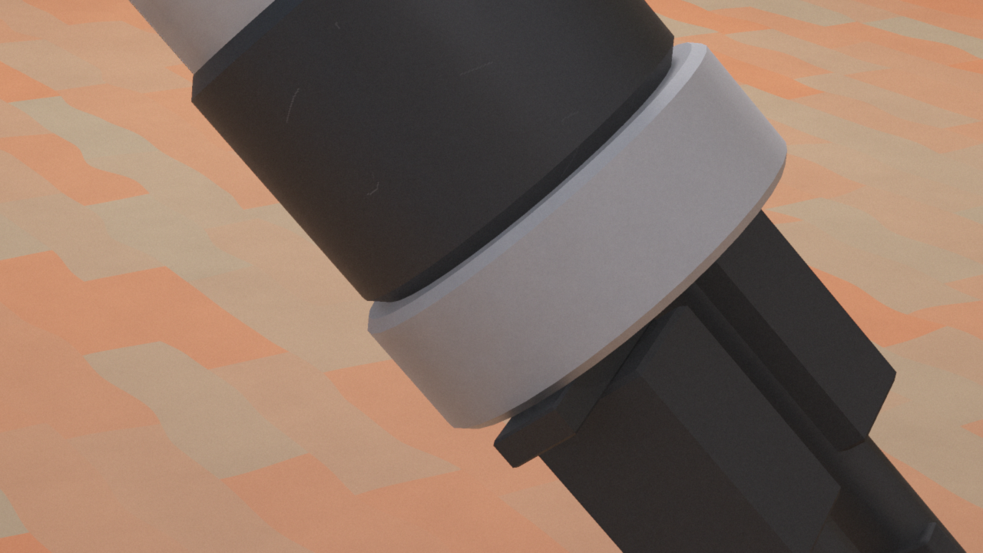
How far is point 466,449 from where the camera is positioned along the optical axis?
33.84 inches

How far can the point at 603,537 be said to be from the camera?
78.8cm

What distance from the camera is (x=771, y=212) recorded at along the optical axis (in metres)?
1.166

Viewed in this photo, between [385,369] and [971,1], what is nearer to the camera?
[385,369]

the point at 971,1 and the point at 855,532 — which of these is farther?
the point at 971,1

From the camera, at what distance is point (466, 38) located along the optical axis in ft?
1.032

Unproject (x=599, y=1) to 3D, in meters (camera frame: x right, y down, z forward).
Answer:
(0.018, -0.045, 0.327)

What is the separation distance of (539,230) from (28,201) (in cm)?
88.3

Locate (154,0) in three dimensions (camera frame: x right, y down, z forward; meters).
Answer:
(-0.055, -0.045, 0.329)

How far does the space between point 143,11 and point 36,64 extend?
1144 millimetres

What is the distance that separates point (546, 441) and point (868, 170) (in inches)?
37.59

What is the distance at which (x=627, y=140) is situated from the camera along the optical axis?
12.53 inches

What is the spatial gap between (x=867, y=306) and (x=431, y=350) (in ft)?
2.376

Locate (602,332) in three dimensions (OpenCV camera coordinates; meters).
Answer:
(0.018, 0.009, 0.319)

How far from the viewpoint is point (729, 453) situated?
333mm

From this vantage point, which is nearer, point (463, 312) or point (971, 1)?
point (463, 312)

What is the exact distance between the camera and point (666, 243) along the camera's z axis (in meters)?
0.318

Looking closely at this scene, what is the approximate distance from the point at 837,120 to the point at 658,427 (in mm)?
1048

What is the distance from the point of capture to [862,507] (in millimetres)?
368

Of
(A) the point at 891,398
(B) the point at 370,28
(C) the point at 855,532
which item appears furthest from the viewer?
(A) the point at 891,398

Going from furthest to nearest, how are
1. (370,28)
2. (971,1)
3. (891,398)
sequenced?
(971,1) → (891,398) → (370,28)

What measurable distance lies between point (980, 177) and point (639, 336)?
94.1cm

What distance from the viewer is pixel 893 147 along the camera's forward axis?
4.241 ft
